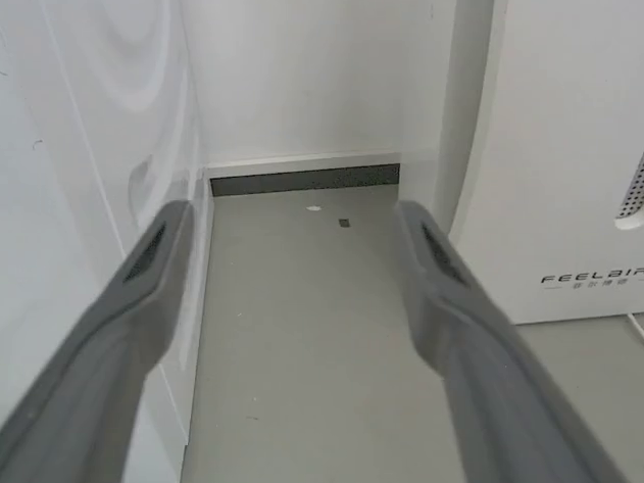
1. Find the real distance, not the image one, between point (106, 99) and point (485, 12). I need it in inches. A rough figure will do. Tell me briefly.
The distance of point (106, 99) from point (485, 12) is about 13 in.
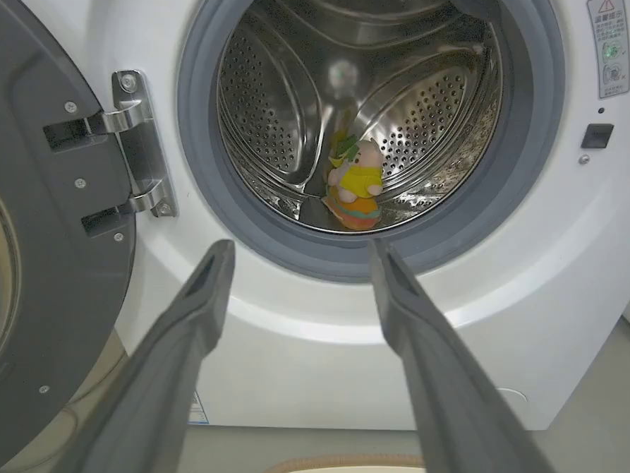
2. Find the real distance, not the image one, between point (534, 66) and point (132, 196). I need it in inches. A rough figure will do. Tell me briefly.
The distance of point (534, 66) from point (132, 196) is about 14 in.
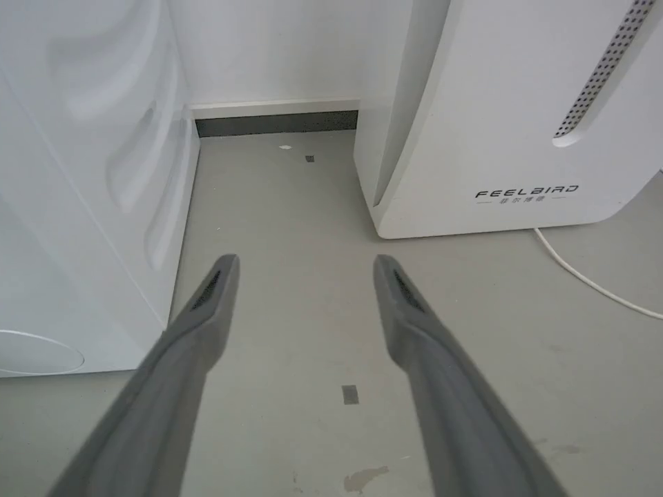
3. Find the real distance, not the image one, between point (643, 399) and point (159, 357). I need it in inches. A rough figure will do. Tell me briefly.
The distance of point (643, 399) from point (159, 357) is about 21 in.
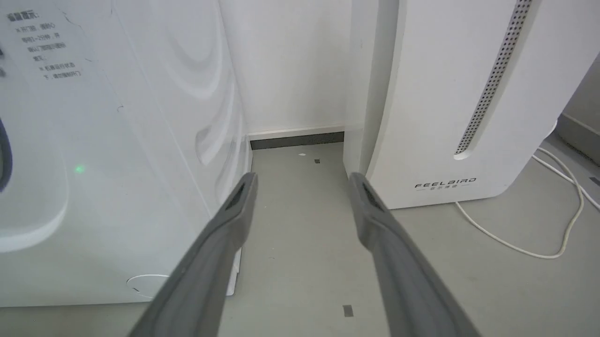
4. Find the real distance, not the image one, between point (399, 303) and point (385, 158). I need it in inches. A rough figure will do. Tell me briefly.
The distance of point (399, 303) from point (385, 158) is about 17 in.
